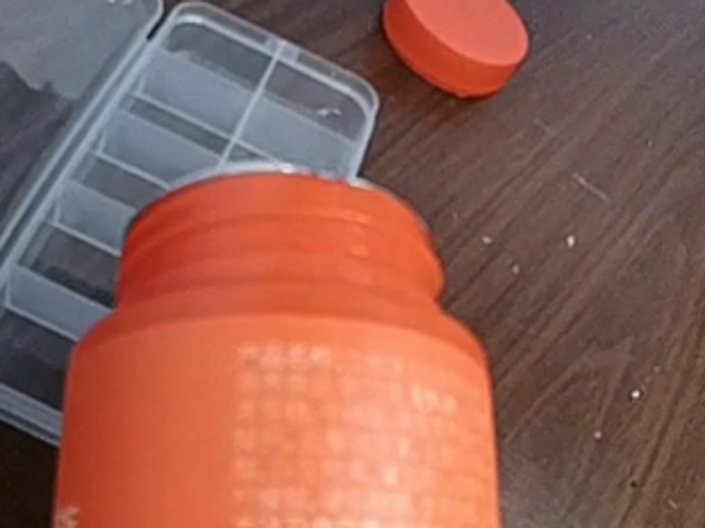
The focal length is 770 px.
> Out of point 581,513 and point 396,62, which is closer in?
Point 581,513 is closer.
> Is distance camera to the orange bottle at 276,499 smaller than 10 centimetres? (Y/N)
Y
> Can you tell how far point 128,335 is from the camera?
Somewhere near 7.4 centimetres.
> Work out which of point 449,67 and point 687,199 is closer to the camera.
Looks like point 449,67.
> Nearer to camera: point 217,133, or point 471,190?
Point 217,133.
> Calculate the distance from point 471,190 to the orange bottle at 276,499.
Estimated: 19.0 centimetres.
